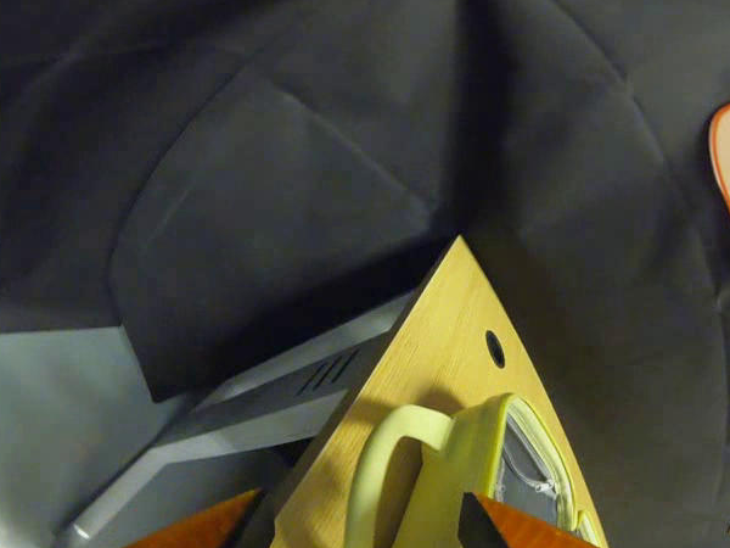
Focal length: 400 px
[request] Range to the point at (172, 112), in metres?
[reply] 0.466 metres
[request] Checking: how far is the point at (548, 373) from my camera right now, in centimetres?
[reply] 65.1 centimetres
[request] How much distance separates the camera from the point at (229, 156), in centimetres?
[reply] 55.5 centimetres
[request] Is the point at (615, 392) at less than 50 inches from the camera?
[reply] Yes
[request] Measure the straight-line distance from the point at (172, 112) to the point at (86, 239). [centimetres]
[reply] 30.0 centimetres
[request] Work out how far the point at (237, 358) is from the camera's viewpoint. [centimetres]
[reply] 83.0 centimetres
